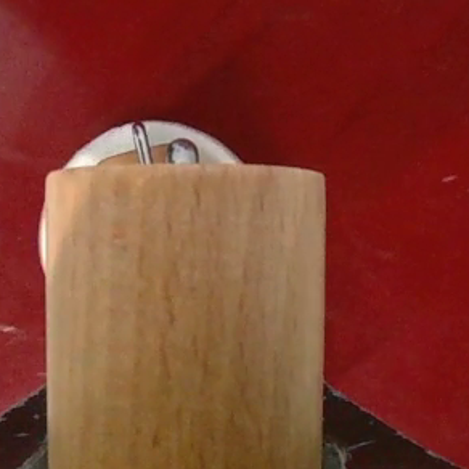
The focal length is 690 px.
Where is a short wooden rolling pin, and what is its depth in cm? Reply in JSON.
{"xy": [187, 243], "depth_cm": 7.6}
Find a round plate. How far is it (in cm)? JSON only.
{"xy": [423, 37], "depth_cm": 20.3}
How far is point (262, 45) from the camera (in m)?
0.219
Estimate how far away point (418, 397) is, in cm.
22.2
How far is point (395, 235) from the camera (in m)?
0.215
